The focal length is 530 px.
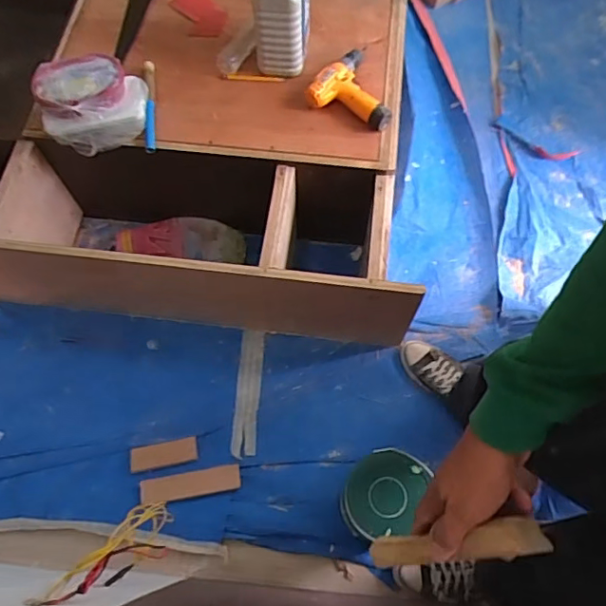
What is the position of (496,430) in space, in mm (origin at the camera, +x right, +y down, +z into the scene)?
(159, 105, 435)

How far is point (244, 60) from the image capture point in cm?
125.4

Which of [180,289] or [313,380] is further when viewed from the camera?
[313,380]

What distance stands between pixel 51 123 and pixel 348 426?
942mm

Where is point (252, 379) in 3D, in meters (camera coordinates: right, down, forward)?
(-0.126, 0.189, 1.308)

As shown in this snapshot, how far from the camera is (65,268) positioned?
113.7 centimetres

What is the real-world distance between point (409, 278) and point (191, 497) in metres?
0.767

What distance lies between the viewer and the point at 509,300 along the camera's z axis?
1358 mm

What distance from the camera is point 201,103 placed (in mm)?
1227

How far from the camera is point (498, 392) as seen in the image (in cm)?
42.6

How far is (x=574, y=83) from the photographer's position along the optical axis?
1.686m

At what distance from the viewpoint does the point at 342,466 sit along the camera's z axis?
4.041 feet

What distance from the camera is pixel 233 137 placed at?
118.0 centimetres

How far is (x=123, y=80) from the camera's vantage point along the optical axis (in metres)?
1.119

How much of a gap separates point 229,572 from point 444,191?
1.129 m

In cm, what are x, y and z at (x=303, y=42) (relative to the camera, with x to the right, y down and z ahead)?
(0.1, -62.9, 127.7)

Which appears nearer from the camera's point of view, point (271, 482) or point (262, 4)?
point (262, 4)

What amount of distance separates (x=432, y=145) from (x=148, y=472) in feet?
3.867

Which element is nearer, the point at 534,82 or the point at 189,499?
the point at 189,499

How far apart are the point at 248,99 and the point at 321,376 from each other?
68.3cm

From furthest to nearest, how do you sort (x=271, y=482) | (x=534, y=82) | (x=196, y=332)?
(x=534, y=82) → (x=196, y=332) → (x=271, y=482)

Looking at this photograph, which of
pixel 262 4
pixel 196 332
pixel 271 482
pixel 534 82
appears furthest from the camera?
pixel 534 82

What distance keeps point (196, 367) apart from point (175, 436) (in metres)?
0.171
